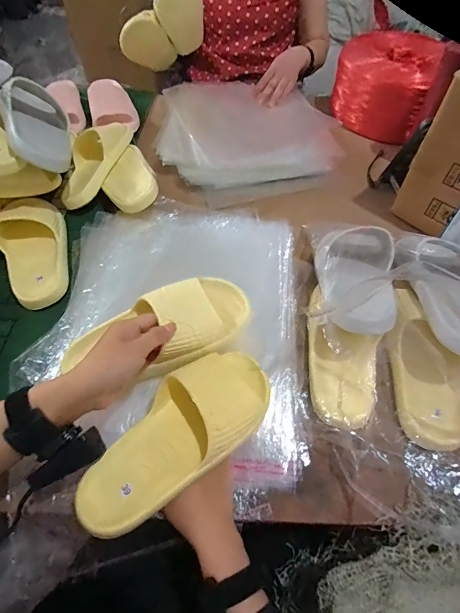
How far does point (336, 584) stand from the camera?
14.51 inches

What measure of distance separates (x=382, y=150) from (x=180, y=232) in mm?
493

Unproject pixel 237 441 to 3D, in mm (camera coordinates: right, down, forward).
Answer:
(9, 148, 385)

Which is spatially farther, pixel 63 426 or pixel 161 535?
pixel 161 535

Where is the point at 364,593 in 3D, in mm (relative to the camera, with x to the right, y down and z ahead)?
(139, 296, 364)

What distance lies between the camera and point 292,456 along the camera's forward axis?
1.381 ft

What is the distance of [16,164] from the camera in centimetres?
53.6

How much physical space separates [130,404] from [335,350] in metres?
0.272

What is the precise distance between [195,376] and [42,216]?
411 mm

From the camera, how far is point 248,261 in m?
0.558

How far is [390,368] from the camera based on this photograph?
1.572 ft

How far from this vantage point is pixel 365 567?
37.6 cm

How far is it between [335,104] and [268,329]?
640 mm

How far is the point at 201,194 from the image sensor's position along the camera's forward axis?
68.7 cm

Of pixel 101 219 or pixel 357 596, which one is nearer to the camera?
pixel 357 596

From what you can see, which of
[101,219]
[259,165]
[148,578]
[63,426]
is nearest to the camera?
[63,426]

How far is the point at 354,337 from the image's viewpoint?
1.493 ft

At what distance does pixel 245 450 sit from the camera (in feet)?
1.399

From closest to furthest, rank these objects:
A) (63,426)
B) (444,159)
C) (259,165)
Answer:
(63,426) < (444,159) < (259,165)

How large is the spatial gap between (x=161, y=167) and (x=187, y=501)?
1.982 feet

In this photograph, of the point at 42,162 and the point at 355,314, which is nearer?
the point at 355,314

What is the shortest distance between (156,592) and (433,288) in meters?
0.499

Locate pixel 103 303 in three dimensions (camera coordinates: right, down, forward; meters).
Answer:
(-0.189, -0.005, 0.525)
